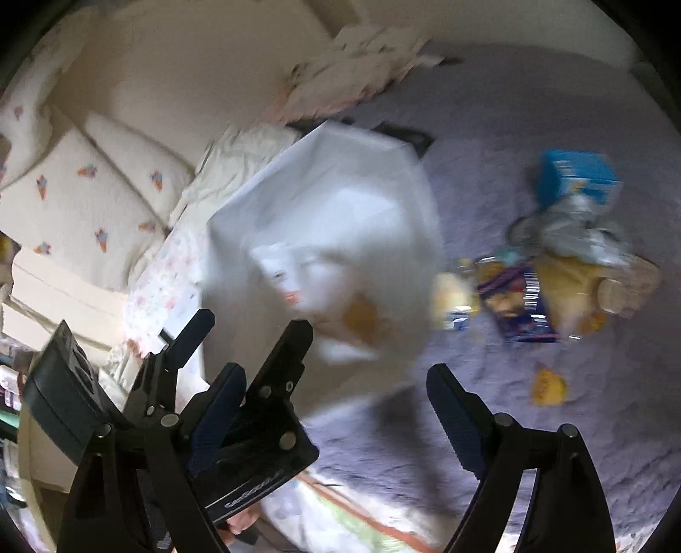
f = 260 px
From the viewpoint of this photo, point (213, 169) is 47.7 cm away.
The range from the camera to point (547, 182) is 23.6 cm.
From the viewpoint of this photo, point (467, 174) is 34.7 cm away.
